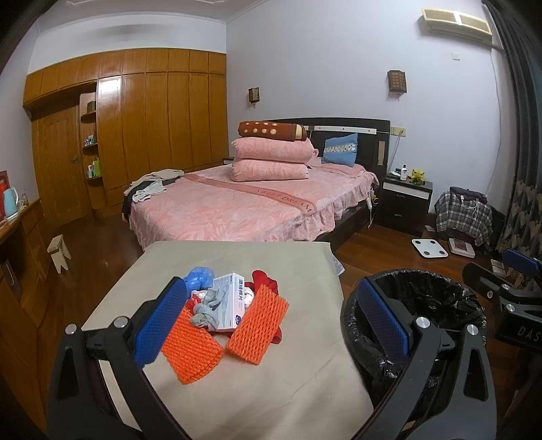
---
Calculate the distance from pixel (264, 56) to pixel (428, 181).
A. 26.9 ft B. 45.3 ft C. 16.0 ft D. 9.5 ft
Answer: D
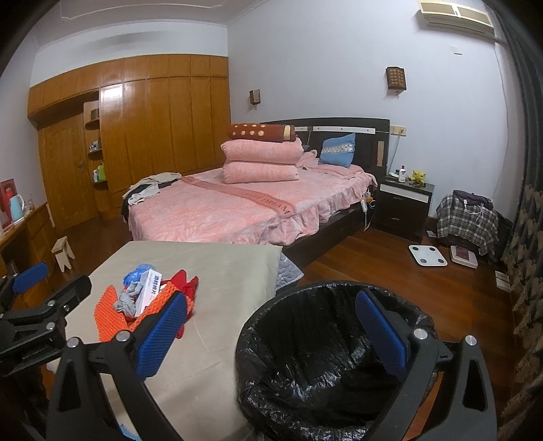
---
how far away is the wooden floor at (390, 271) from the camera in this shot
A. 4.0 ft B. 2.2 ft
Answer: A
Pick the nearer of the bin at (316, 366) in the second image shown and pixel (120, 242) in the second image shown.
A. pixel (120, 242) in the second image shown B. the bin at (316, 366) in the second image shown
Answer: B
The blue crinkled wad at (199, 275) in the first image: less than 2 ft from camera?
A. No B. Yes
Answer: B
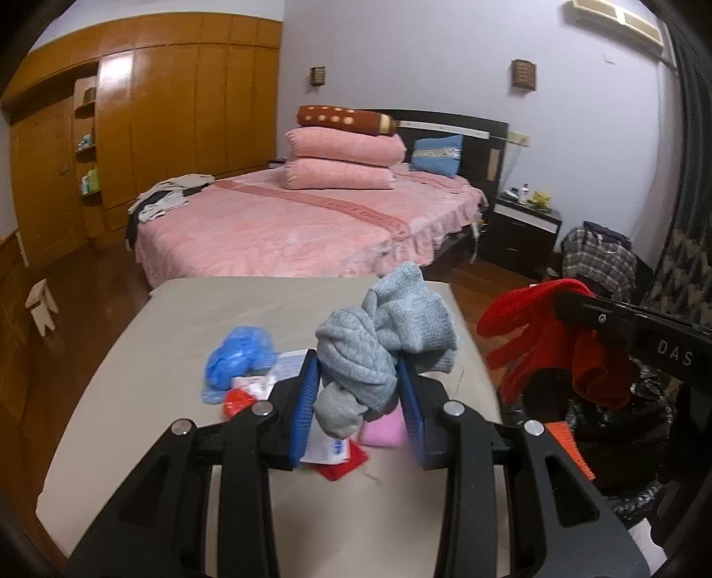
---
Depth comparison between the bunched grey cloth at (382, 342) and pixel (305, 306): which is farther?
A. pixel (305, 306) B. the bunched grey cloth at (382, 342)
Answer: A
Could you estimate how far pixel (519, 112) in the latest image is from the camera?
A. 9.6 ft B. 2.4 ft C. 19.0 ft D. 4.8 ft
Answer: D
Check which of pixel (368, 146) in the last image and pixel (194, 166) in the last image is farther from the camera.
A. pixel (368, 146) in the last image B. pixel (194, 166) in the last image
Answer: B
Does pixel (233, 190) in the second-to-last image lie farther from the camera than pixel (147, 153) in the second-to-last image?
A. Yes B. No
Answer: B
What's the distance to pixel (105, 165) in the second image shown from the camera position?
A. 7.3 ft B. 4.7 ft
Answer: A
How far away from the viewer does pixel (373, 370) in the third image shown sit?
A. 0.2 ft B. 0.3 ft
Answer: B
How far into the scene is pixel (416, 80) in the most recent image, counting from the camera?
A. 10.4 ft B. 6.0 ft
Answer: B
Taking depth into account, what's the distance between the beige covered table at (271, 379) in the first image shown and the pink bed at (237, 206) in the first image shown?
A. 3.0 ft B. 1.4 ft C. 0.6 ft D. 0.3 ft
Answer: A
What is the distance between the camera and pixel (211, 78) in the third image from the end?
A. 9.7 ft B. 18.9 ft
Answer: A
